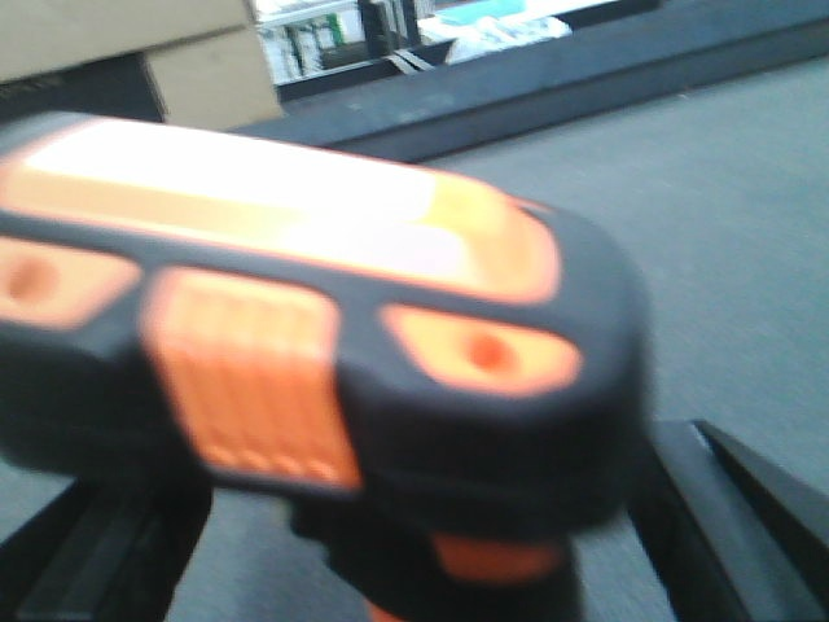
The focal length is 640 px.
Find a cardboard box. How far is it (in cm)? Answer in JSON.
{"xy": [211, 80], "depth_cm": 65.2}
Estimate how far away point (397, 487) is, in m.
0.065
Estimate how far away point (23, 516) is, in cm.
29.8
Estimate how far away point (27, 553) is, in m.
0.076
